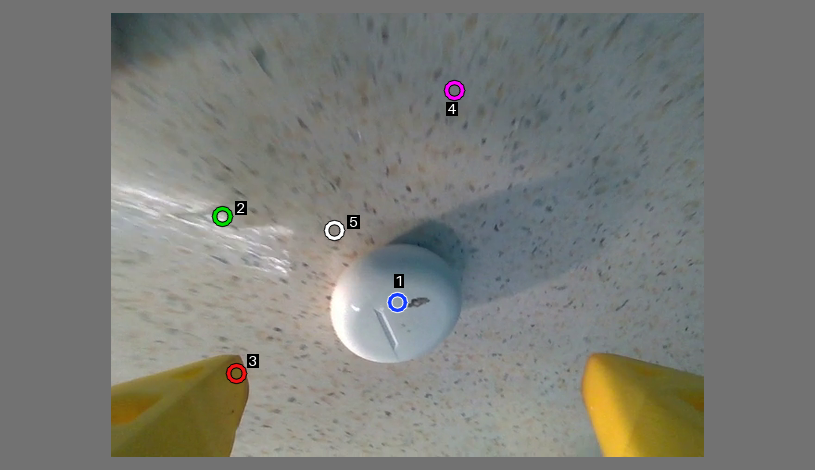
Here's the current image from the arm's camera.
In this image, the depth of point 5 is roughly 130 millimetres.
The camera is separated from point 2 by 118 millimetres.
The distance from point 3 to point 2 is 54 millimetres.
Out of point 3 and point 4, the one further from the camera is point 4.
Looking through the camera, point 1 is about 125 millimetres away.
